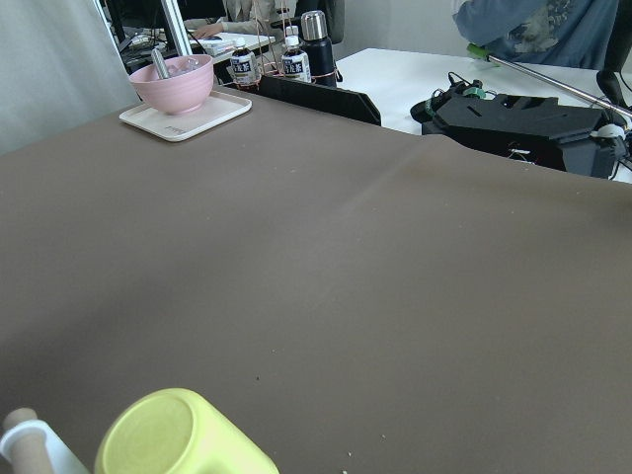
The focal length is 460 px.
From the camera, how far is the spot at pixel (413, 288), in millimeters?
486 mm
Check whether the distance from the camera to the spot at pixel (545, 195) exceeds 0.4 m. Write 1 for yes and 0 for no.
1
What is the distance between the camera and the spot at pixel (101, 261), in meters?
0.632 m
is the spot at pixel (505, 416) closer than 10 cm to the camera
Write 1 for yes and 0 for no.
0
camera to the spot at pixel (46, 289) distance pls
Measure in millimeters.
599 mm
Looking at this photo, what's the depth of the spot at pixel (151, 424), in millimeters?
213 mm
